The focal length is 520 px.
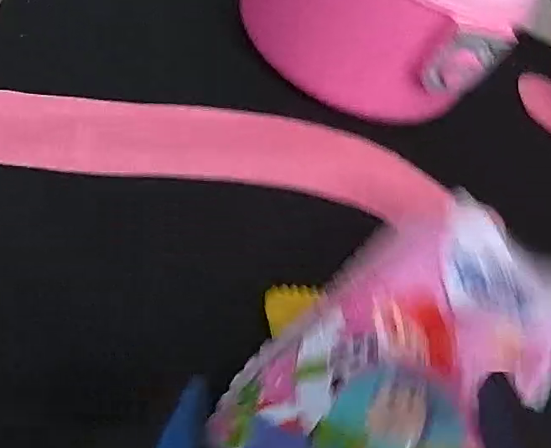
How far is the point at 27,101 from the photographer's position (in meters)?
0.163

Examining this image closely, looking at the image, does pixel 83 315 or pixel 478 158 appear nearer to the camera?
pixel 83 315

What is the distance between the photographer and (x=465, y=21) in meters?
0.154

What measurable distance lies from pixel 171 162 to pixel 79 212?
3.6cm

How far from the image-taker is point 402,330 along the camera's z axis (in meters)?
0.120

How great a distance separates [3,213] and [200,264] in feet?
0.209

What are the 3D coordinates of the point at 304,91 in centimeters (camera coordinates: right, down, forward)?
(1.1, -5.2, 19.8)

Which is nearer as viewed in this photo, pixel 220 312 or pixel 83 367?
pixel 83 367

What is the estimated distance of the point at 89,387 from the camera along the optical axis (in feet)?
0.413

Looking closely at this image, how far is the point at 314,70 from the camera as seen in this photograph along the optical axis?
186 mm

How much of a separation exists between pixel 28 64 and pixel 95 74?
0.027m

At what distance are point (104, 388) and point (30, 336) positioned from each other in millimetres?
25

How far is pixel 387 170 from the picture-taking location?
19.8cm

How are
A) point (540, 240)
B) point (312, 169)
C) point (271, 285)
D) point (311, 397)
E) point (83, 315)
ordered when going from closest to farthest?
point (311, 397)
point (83, 315)
point (271, 285)
point (312, 169)
point (540, 240)

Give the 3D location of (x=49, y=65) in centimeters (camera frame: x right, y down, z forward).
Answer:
(-8.6, -5.9, 17.4)

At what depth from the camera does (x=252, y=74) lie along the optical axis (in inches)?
7.92

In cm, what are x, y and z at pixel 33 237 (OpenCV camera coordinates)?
(-7.2, 0.4, 14.1)

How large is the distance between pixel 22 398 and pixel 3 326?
0.020 meters

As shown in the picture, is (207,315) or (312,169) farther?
(312,169)

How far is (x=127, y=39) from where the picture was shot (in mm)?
192

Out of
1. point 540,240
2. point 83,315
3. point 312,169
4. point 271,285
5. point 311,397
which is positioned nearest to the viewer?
point 311,397

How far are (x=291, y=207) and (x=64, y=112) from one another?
8.7cm

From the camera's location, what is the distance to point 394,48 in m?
0.165
